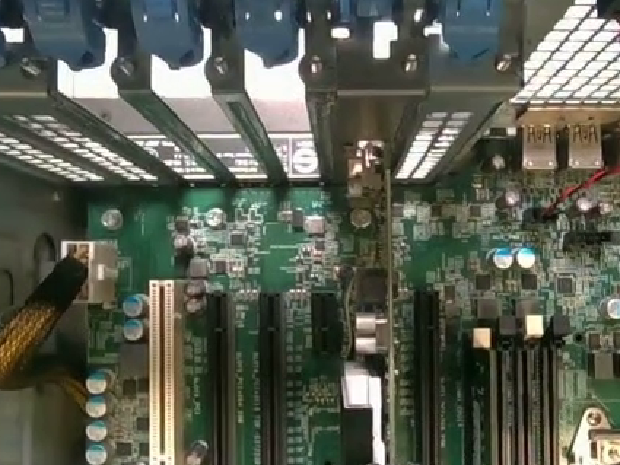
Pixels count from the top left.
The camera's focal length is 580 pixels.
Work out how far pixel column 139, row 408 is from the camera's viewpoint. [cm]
In this image, the depth of pixel column 139, row 408 is roughly 23.0 centimeters.
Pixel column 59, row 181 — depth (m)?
Pixel column 59, row 181 has a depth from the camera of 0.224 meters.
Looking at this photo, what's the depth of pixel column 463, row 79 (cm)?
Looking through the camera, pixel column 463, row 79 is about 12.6 centimeters away.
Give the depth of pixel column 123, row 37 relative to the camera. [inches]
The z-distance from the camera to pixel column 123, row 37 is 5.1 inches.
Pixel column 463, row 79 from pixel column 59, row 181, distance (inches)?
The real-world distance between pixel column 463, row 79 and pixel column 59, row 181 is approximately 6.4 inches.
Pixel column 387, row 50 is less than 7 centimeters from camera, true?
No.
